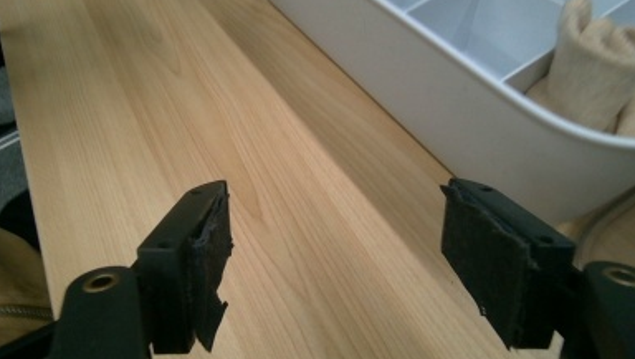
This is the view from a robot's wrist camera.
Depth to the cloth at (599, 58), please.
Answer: 5 in
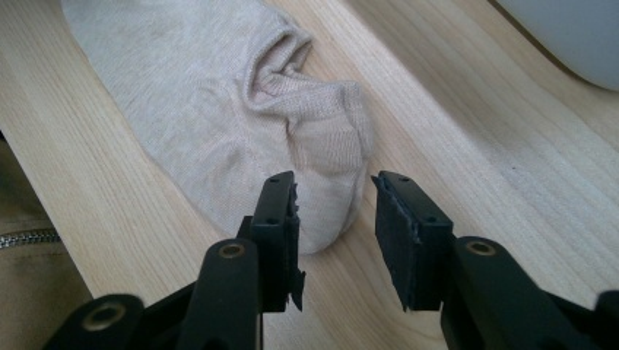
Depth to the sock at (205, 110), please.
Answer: 6 in
